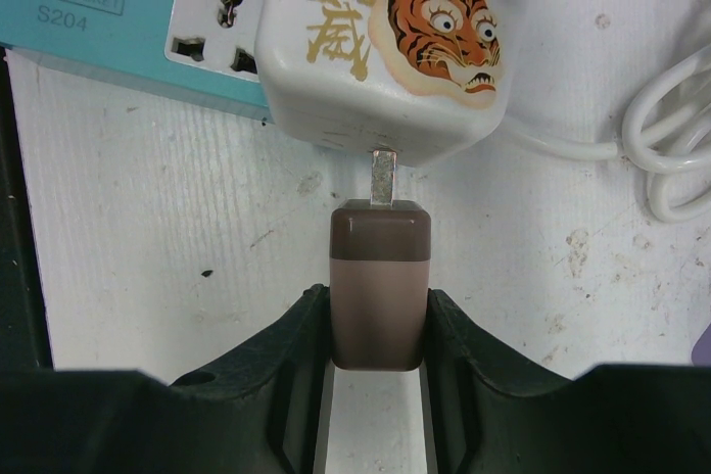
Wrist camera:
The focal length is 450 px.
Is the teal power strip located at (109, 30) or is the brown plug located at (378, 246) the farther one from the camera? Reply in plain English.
Of the teal power strip located at (109, 30) and the brown plug located at (378, 246), the one sitting further away is the teal power strip.
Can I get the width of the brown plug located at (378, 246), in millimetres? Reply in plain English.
The span of the brown plug located at (378, 246) from edge to edge is 26 mm.
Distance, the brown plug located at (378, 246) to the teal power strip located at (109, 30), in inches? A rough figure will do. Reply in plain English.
Going straight from the brown plug located at (378, 246) to the teal power strip located at (109, 30) covers 4 in.
